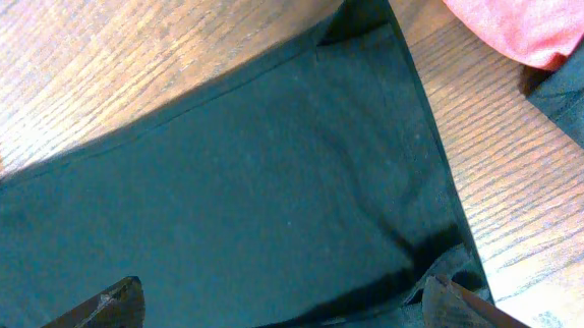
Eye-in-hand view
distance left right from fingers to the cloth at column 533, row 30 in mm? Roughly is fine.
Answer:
125 right
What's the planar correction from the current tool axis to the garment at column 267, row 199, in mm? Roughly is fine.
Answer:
10 left; 37 down
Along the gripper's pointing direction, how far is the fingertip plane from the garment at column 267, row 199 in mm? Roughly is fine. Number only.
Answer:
135
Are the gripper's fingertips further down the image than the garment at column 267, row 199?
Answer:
yes
